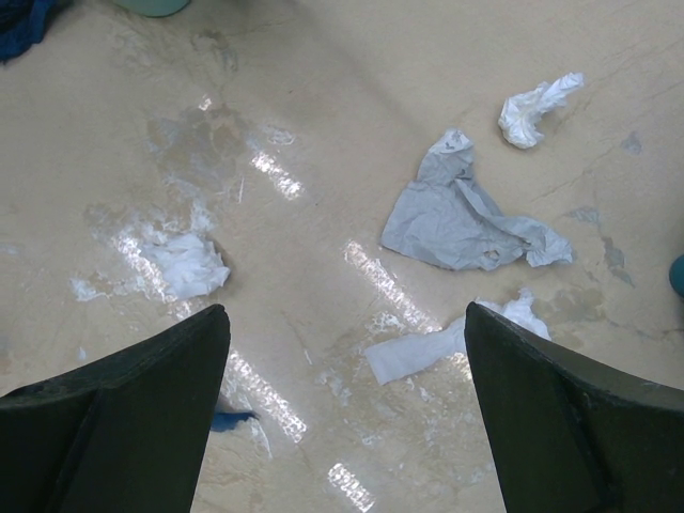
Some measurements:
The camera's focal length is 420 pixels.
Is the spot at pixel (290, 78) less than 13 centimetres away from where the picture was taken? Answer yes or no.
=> No
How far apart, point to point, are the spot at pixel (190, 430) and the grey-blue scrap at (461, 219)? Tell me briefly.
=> Approximately 24.8 centimetres.
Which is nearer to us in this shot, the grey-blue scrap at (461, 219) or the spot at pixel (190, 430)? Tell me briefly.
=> Should be the spot at pixel (190, 430).
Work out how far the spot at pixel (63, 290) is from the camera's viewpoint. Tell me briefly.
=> Close to 31.4 centimetres.
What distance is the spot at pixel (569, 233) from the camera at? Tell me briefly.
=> 31.9 centimetres or so.
